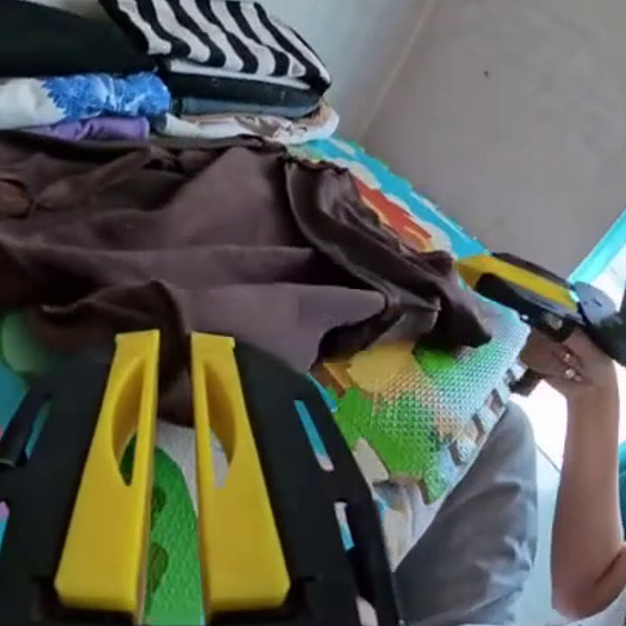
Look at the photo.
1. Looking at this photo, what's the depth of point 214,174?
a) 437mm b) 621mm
b) 621mm
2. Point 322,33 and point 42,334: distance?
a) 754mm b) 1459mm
b) 1459mm
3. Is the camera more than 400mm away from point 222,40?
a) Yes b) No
a) Yes
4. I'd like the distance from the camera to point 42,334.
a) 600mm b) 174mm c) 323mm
c) 323mm
